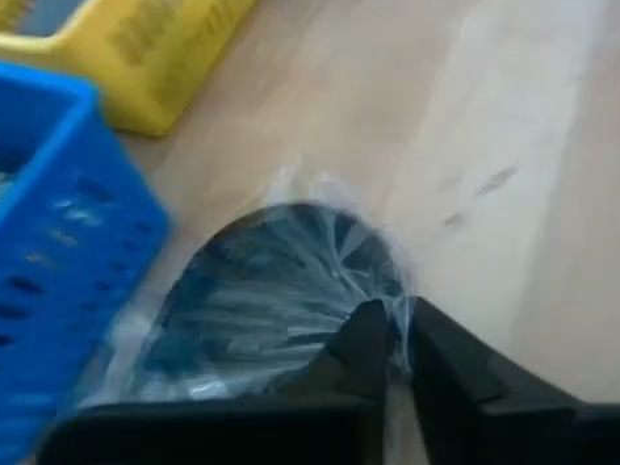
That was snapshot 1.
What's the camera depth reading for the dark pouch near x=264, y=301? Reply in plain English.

The depth is 11.5 cm.

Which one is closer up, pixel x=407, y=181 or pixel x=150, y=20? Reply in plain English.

Pixel x=407, y=181 sits closer.

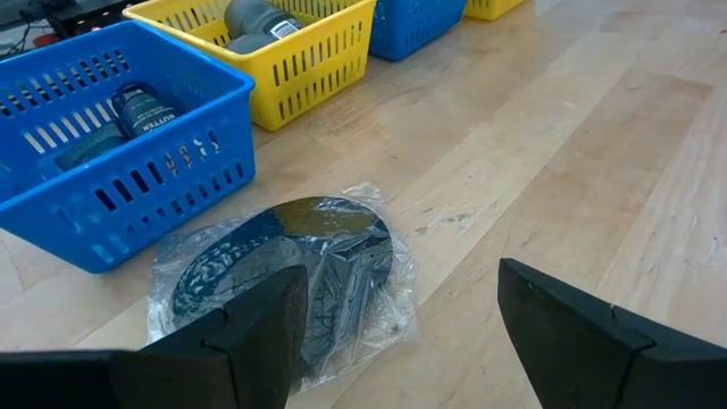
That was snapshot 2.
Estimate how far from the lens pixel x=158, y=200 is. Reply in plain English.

16.6 cm, roughly.

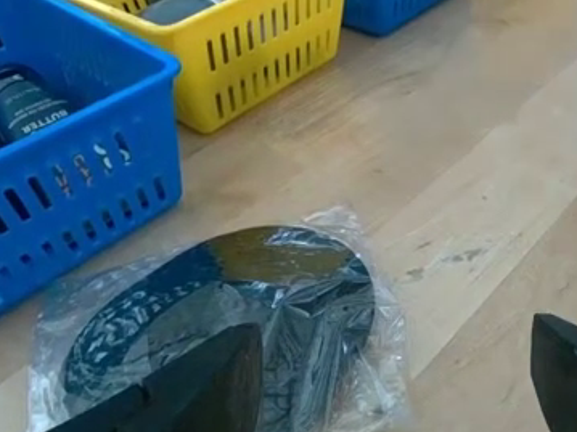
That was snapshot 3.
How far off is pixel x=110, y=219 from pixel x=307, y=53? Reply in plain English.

About 12.4 cm.

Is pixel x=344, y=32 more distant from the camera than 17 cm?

yes

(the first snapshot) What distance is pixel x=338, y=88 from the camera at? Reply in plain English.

Close to 14.1 cm.

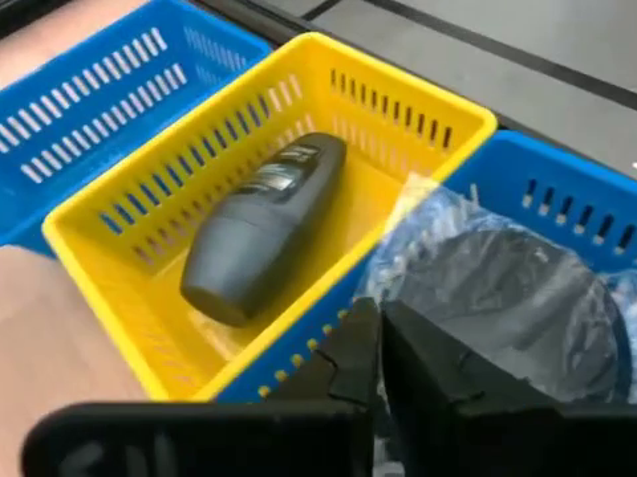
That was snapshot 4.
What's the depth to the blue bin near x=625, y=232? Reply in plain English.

It's about 13.9 cm away.

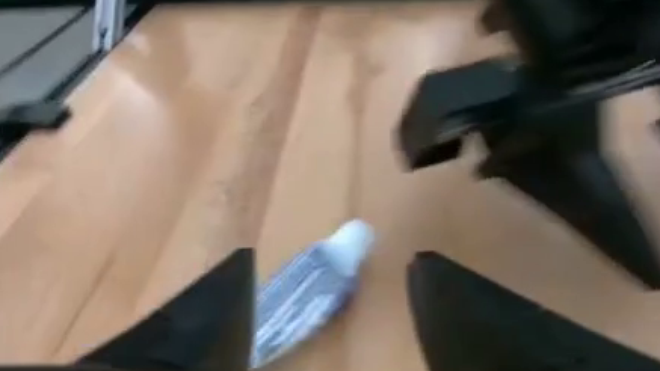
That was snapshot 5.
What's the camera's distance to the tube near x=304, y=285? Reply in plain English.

Roughly 19.7 cm.

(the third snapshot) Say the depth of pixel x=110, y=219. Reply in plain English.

Close to 19.4 cm.

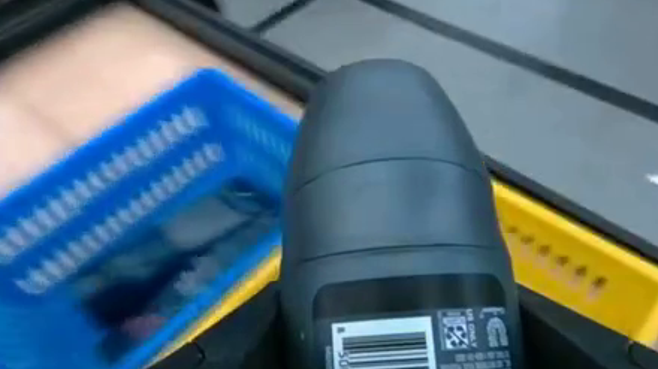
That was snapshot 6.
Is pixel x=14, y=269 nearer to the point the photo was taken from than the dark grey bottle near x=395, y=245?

no

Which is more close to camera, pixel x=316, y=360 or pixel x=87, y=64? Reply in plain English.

The nearer one is pixel x=316, y=360.

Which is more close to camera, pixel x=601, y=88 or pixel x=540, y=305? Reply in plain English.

Looks like pixel x=540, y=305.

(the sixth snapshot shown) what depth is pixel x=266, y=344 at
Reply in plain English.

Roughly 8.0 cm from the viewpoint.

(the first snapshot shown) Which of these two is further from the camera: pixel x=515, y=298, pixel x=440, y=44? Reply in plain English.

Pixel x=440, y=44 sits farther back.

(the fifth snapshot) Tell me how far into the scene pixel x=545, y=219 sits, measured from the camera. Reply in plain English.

The depth is 25.2 cm.

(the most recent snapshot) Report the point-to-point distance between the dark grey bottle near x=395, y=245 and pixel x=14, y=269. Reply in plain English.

Approximately 20.4 cm.

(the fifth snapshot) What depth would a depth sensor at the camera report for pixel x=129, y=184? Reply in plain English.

It's about 28.5 cm away.

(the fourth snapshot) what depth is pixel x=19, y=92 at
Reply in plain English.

Its depth is about 24.1 cm.

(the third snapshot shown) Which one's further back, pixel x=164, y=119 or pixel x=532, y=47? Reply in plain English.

The more distant is pixel x=532, y=47.

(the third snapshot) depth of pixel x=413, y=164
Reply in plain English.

Roughly 20.4 cm.

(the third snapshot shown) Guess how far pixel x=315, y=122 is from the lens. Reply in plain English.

Roughly 23.7 cm.

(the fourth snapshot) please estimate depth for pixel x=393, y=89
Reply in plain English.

Roughly 19.0 cm.

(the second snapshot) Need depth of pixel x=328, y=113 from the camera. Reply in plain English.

24.3 cm or so.

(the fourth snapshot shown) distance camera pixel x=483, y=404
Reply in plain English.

Close to 5.6 cm.

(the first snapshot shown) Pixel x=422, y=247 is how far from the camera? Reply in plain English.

About 10.9 cm.

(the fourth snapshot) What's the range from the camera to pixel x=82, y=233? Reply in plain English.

About 18.6 cm.

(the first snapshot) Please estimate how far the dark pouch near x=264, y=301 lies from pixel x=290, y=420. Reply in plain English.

8.0 cm

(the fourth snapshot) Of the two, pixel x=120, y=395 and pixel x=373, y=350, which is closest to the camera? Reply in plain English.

Pixel x=373, y=350 is closer to the camera.

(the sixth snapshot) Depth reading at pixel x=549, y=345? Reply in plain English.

About 7.8 cm.

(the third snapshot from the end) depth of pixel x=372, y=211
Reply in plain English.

It's about 21.7 cm away.

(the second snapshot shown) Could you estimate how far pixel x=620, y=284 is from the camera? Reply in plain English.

Its depth is about 14.0 cm.

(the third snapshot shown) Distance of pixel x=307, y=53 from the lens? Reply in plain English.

25.5 cm or so.

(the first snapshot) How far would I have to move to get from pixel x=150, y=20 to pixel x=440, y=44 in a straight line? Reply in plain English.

roughly 9.9 cm

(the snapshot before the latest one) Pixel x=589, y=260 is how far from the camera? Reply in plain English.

The depth is 23.1 cm.

